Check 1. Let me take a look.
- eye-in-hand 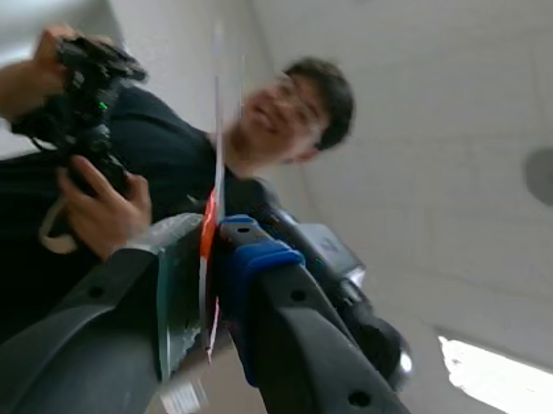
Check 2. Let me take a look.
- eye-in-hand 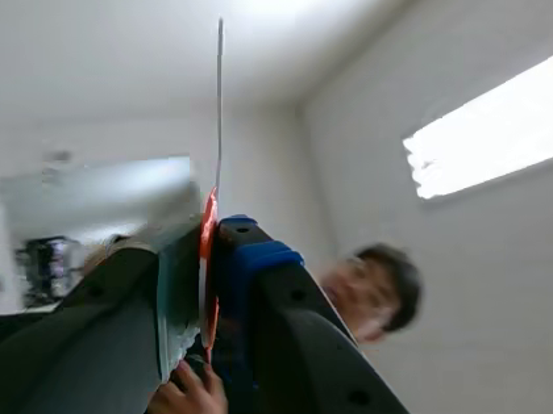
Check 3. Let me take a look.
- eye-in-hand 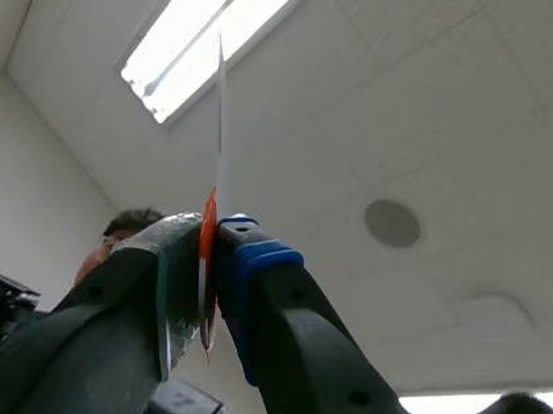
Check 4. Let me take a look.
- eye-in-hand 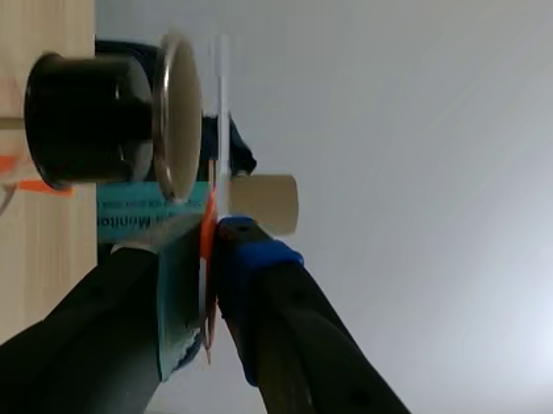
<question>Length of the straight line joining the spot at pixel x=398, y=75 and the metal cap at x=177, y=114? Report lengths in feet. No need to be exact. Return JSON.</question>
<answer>{"answer_ft": 3}</answer>
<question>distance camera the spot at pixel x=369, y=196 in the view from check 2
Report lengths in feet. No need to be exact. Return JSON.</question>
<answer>{"answer_ft": 8}</answer>
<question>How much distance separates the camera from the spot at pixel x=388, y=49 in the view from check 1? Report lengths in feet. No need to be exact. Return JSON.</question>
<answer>{"answer_ft": 6}</answer>
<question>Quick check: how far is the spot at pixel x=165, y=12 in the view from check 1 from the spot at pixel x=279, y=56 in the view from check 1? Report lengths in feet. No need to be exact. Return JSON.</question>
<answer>{"answer_ft": 2}</answer>
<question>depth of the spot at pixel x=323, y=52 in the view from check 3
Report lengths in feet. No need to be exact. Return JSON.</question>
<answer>{"answer_ft": 5}</answer>
